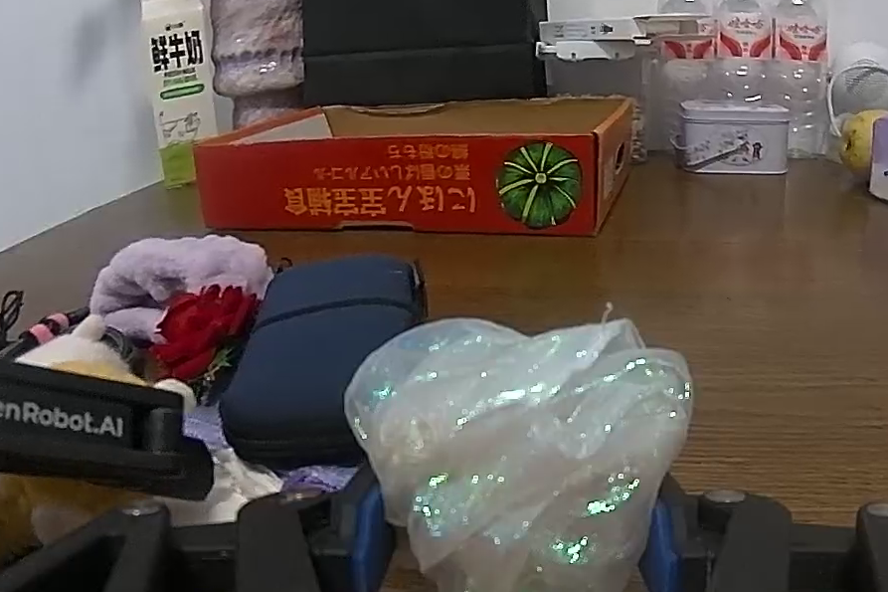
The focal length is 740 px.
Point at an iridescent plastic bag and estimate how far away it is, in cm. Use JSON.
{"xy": [520, 461], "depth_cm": 10.6}
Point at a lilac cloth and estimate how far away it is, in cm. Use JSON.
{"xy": [150, 272], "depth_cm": 32.7}
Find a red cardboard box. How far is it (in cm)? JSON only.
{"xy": [498, 164], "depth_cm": 48.9}
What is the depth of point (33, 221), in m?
1.04
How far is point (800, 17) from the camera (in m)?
0.69
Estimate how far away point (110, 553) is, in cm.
7.8
